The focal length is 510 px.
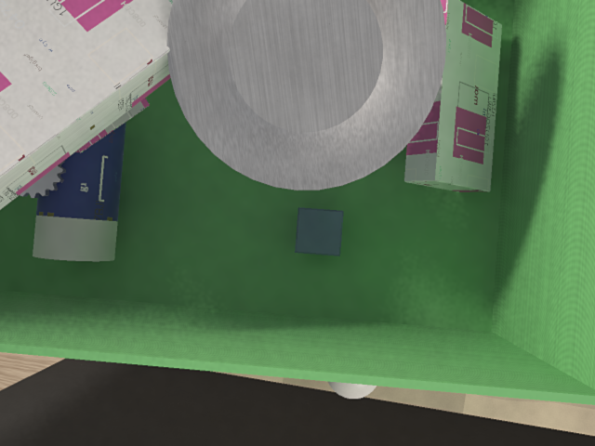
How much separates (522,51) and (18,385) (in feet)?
3.931

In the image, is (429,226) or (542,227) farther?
(429,226)

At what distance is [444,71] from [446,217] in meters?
0.156

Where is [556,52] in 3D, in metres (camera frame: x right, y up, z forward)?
(0.220, 0.145, 0.434)

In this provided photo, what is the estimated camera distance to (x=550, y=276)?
1.354 feet

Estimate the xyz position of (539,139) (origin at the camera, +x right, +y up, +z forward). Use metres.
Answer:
(0.215, 0.074, 0.454)

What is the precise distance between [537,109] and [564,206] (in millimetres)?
112

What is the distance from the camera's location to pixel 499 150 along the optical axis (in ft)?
1.779

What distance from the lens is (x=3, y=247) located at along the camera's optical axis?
0.561 metres

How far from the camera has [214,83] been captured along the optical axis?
391 millimetres

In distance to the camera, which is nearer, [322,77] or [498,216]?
[322,77]

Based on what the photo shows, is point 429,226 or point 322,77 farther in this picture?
point 429,226

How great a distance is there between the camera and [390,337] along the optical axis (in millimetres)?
462

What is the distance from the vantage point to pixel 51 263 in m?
0.558

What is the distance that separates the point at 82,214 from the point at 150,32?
197 mm

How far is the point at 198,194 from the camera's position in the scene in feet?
1.817

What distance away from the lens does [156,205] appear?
0.555 metres
